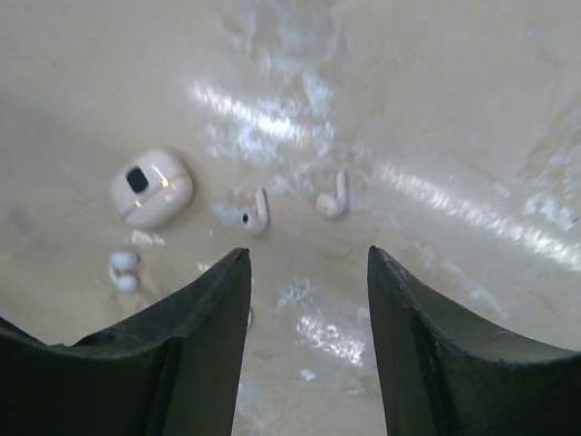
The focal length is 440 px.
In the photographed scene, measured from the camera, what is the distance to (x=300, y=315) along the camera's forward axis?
0.927 ft

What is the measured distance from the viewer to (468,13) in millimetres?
269

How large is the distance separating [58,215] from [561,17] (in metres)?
0.36

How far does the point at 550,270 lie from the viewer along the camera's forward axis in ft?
0.82

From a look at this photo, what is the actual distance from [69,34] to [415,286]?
13.39 inches

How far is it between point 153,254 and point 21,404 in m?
0.28

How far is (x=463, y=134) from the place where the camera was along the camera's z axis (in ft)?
0.87

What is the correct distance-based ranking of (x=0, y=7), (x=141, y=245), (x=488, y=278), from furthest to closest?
(x=0, y=7) → (x=141, y=245) → (x=488, y=278)

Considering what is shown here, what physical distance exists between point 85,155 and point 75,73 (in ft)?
0.21

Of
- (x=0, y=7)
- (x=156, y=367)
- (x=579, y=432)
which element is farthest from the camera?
(x=0, y=7)

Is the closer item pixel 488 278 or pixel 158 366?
pixel 158 366

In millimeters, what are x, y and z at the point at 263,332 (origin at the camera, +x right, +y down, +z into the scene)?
(-17, 74, 287)

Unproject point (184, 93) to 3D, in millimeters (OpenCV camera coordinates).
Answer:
(-74, -88, 309)

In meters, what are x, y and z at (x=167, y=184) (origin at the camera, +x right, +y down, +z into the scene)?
(-0.078, -0.022, 0.284)

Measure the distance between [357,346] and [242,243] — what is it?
0.10 metres

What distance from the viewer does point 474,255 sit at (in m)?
0.26

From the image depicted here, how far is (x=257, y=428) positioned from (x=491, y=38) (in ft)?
0.95

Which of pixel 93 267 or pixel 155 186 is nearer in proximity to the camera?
pixel 155 186

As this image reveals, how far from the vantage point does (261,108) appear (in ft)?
0.97

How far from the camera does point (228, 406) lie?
0.12m

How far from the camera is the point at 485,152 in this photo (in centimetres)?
26.2

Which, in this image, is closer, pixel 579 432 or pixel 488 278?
pixel 579 432

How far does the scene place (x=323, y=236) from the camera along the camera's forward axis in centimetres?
28.2
